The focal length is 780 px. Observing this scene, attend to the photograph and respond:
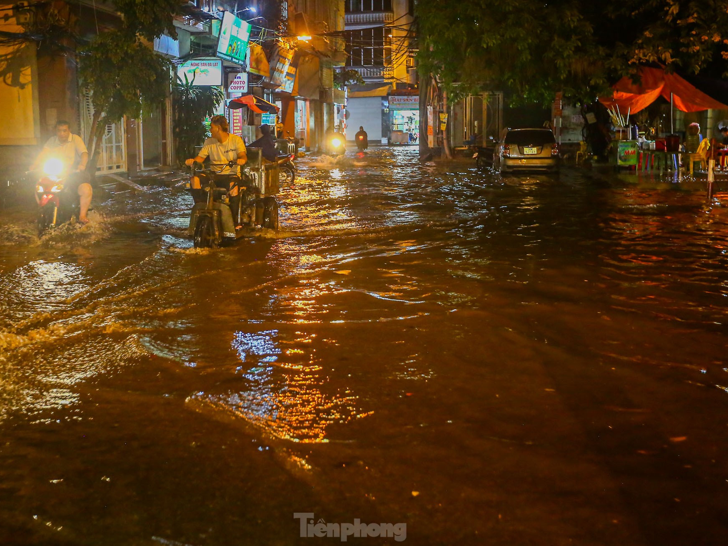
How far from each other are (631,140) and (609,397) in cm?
2399

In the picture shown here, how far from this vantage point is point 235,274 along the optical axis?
931cm

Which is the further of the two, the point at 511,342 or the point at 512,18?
the point at 512,18

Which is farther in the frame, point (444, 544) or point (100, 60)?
point (100, 60)

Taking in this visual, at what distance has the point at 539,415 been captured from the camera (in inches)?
187

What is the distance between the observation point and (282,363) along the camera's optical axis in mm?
5787

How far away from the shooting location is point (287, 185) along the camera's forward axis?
22777mm

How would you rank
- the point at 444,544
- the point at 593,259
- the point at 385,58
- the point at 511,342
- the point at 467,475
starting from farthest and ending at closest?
the point at 385,58
the point at 593,259
the point at 511,342
the point at 467,475
the point at 444,544

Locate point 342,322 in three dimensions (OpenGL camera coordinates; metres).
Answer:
(-0.20, -0.45, -7.04)

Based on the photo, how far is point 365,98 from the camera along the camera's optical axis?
7126 cm

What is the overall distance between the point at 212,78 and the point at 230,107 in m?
5.08

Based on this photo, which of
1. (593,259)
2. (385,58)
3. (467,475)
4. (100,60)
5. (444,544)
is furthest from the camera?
(385,58)

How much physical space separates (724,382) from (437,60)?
23.7 metres

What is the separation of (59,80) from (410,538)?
60.3 ft

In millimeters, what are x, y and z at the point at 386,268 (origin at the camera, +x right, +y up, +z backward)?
(283, 57, -9764)

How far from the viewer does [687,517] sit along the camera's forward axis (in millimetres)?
3510

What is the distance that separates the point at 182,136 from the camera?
28450 millimetres

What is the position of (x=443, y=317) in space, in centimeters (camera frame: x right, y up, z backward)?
(73, -41, -719)

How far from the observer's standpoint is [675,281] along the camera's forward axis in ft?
29.0

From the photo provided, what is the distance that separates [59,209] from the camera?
12.2 m

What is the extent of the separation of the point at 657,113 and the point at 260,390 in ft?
87.3

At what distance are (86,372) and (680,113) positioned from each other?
34.0m
